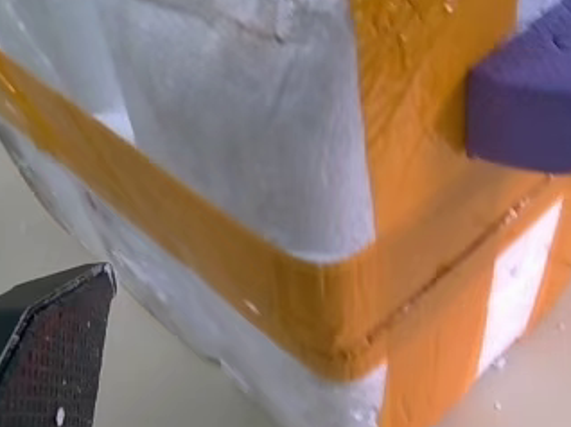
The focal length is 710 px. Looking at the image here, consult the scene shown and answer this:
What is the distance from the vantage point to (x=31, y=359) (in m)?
0.07

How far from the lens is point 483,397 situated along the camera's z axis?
265 millimetres

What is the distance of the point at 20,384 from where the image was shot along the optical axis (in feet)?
0.23

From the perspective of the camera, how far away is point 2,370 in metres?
0.07

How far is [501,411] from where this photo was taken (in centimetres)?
26.0

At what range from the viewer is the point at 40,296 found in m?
0.08

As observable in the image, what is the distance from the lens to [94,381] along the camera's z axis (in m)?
0.09

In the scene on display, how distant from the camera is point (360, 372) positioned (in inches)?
7.14
